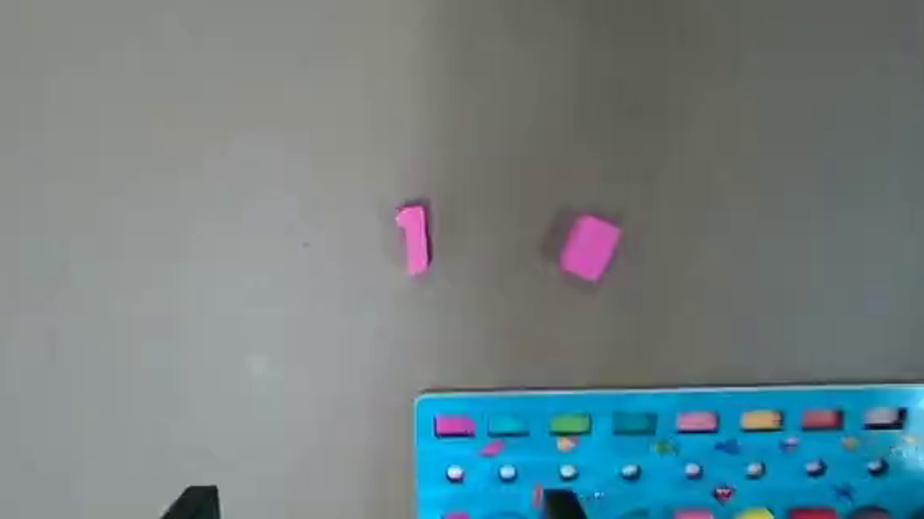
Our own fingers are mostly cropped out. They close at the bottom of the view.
**Question:** How far must the jaws travel forward to reach the level of the square? Roughly is fine. Spell it out.
**Answer:** twenty-one centimetres

**Question:** To get the tool pointing straight at the digit, which way do I go and by how much? Roughly is fine. Spell it out.
**Answer:** right by zero centimetres; up by six centimetres

**Question:** what's the in-plane offset to the square from the tool tip's line
Roughly is fine. Spell it out.
**Answer:** right by ten centimetres; up by five centimetres

**Question:** How far forward, along the gripper's axis, is the digit from the tips of the jaws? Roughly is fine. Spell it out.
**Answer:** twenty-one centimetres

